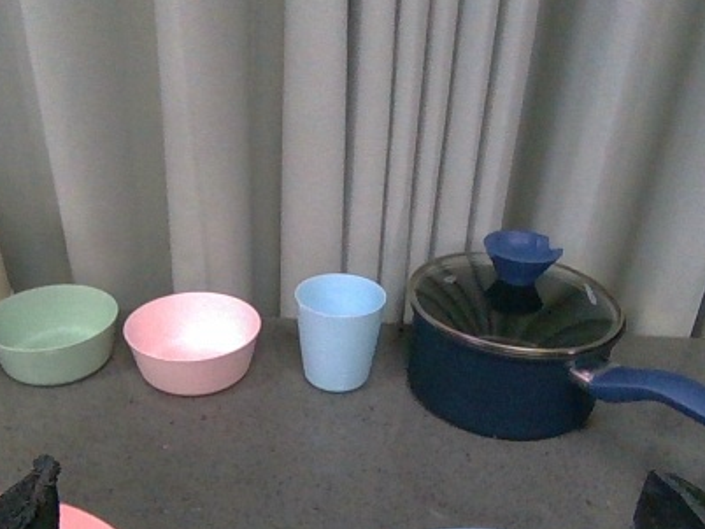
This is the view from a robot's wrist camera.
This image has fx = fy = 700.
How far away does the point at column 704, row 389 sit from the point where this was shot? 18.3 inches
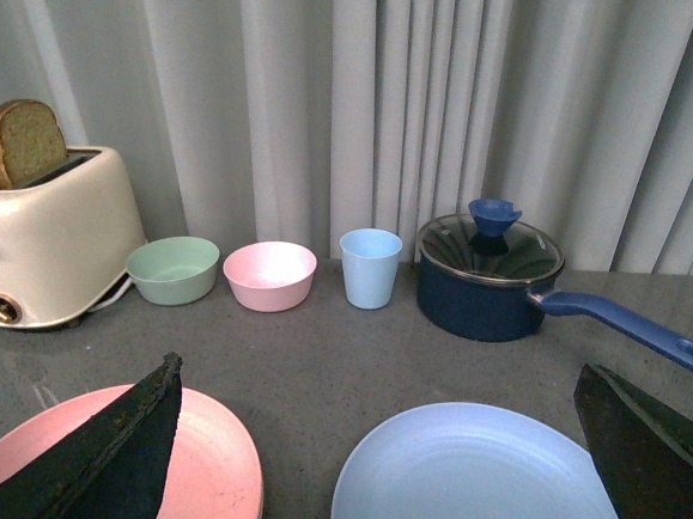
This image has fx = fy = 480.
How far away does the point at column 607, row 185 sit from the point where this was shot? 25.0 inches
